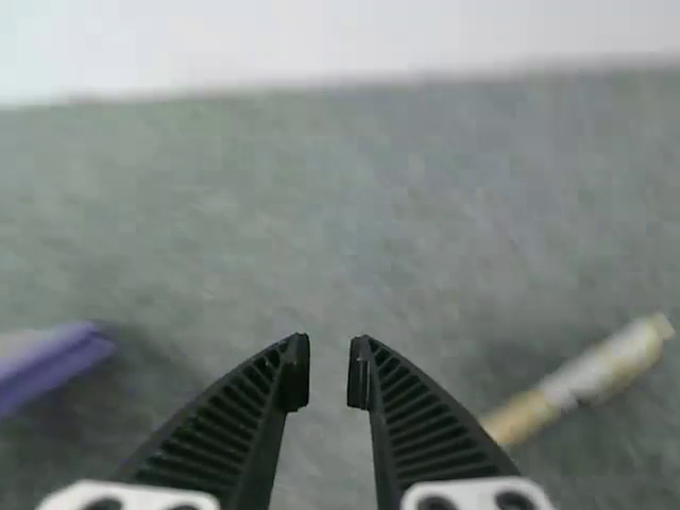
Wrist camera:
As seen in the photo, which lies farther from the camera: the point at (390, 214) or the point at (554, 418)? The point at (390, 214)
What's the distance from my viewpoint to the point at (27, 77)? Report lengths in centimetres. Approximately 44.7 centimeters
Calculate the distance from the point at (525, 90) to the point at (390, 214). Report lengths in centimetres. Approximately 14.9 centimeters
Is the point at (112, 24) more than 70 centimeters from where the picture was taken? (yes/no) No
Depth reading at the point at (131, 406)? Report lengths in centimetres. Approximately 26.1 centimeters
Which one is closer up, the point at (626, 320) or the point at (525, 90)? The point at (626, 320)
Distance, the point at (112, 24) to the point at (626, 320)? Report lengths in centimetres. Approximately 43.6 centimeters
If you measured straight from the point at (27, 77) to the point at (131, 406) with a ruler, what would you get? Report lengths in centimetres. Approximately 36.2 centimeters
